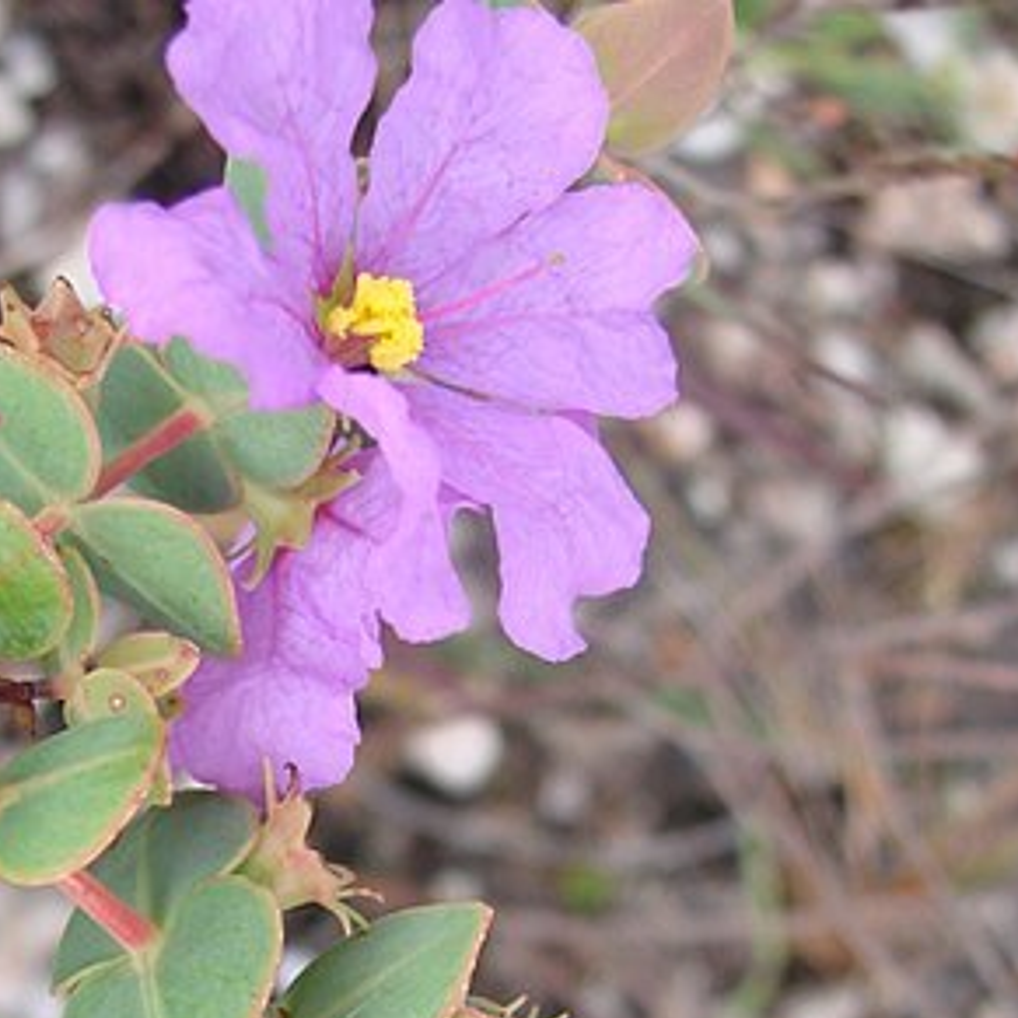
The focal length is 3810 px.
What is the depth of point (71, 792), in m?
0.214
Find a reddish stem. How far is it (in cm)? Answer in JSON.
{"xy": [71, 883], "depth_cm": 22.1}
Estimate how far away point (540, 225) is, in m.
0.224
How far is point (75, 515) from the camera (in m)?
0.222
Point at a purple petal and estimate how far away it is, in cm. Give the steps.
Location: (568, 306)
Opposite edges: (432, 376), (694, 239)
Size in pixels = √((694 − 432)² + (376 − 239)²) = 296 px
Actual size ≈ 1.7 cm
Depth = focal length × actual size / size in pixels = 3810 × 1.7 / 296 = 21.9 cm
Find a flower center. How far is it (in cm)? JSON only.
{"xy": [376, 323], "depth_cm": 22.2}
